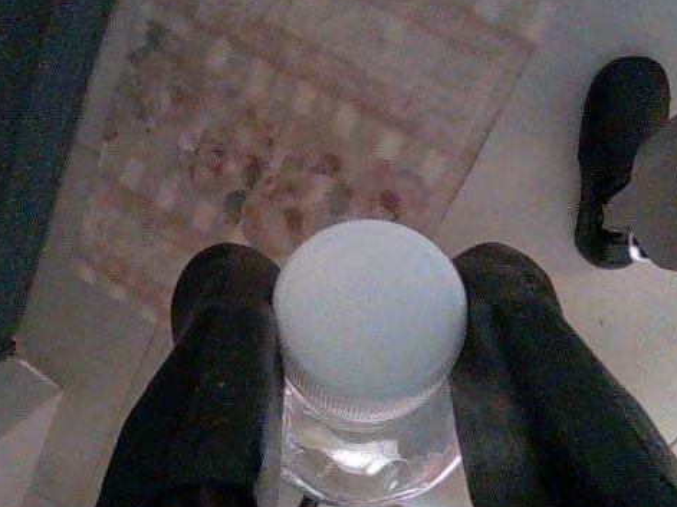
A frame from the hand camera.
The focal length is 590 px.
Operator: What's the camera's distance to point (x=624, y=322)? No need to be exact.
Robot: The depth is 24 in.
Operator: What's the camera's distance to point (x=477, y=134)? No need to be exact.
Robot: The depth is 23 in.
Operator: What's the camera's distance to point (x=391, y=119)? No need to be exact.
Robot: The depth is 24 in.
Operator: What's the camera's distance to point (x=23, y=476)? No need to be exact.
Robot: The depth is 35 in.
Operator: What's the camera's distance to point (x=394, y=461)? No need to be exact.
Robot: The depth is 4 in.
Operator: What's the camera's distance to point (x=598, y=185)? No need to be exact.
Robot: The depth is 22 in.
